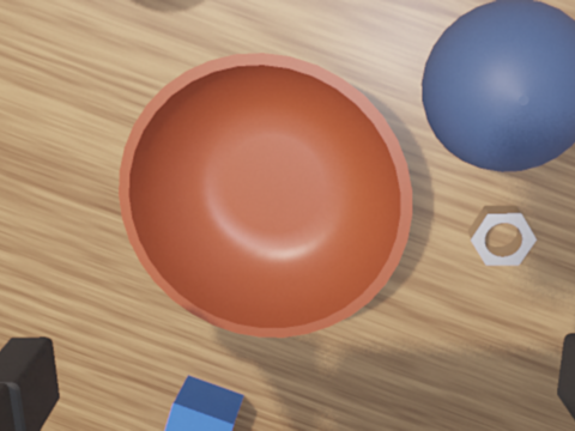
Q: How far does the camera sit from the spot at pixel (486, 370), in centimeters? Roughly is fine. Spell it out.
A: Twenty-two centimetres
Q: does the bowl at (265, 195) exceed 30 centimetres in distance from the camera
A: Nope
Q: Can you tell me which is farther away, the nut at (509, 250) or the ball at (510, 85)?
A: The nut
Q: am i right that the spot at pixel (574, 91) is further from camera than the spot at pixel (324, 208)
A: Nope
Q: How far into the scene is the spot at pixel (123, 295), counting from the camera, in centimeters? Roughly is fine. Spell it out.
A: Twenty-three centimetres
Q: Estimate depth: the spot at pixel (20, 313). Measure in centimeters. Roughly is fine. Spell it out.
A: Twenty-three centimetres
